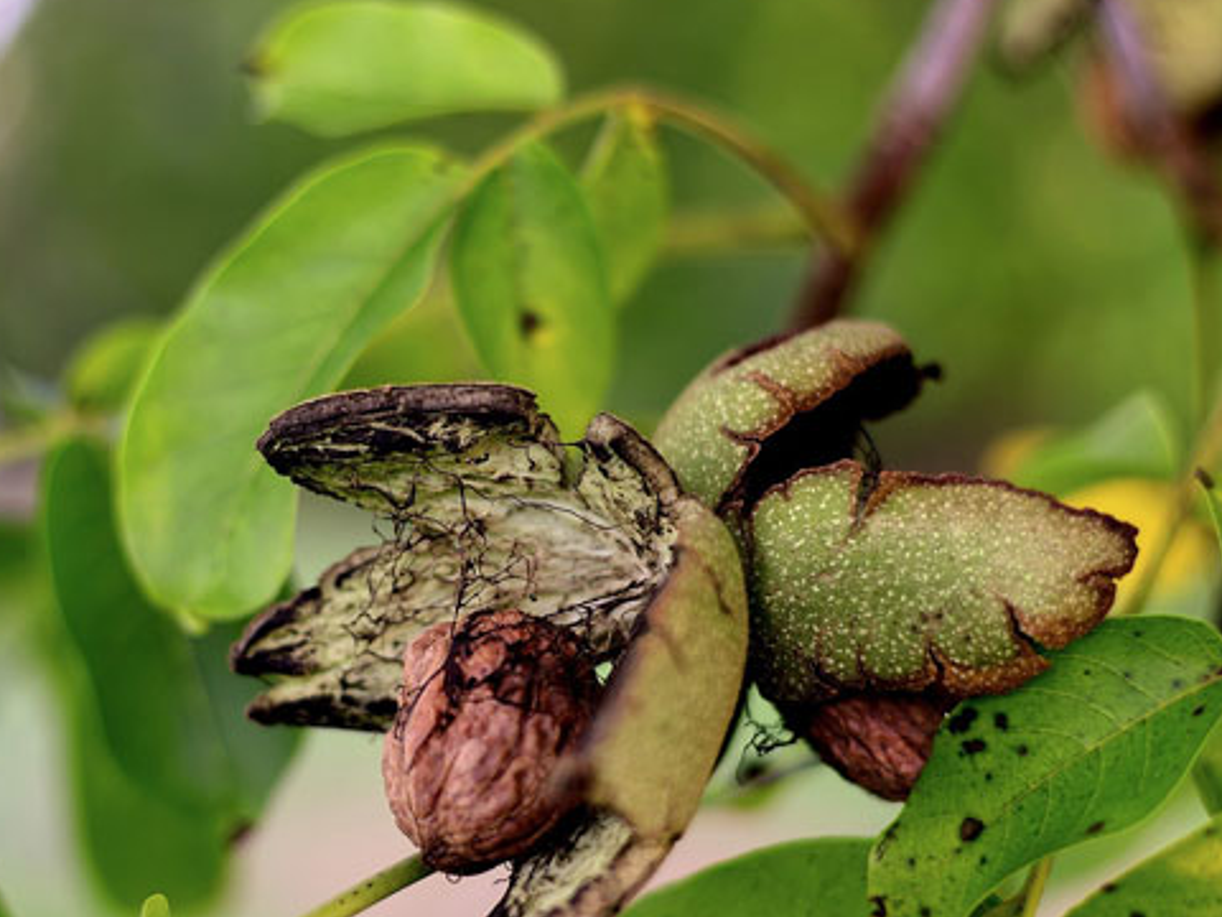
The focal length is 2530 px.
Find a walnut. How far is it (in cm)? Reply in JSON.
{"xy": [484, 737], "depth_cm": 30.8}
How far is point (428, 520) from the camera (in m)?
0.332
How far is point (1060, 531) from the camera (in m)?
0.314
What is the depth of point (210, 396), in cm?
37.2
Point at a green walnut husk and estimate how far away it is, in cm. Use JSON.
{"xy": [538, 566], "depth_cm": 33.1}
